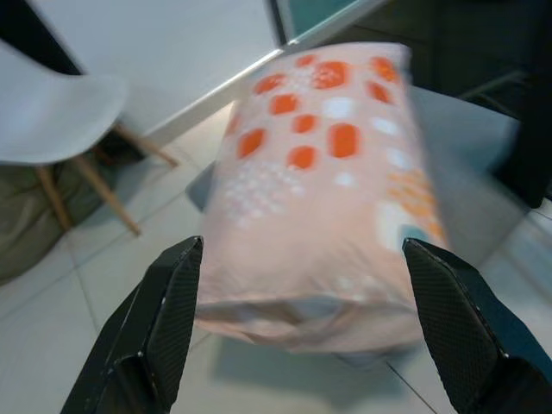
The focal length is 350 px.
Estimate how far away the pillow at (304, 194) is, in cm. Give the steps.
Physical size ≈ 35.9 cm
Endpoints: (211, 187), (437, 204)
Size in pixels = √((437 − 211)² + (204 − 187)²) = 227 px
Depth = focal length × physical size / size in pixels = 350 × 35.9 / 227 = 55.4 cm
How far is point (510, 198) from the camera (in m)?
0.58
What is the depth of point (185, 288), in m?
0.09
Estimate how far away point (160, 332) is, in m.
0.07
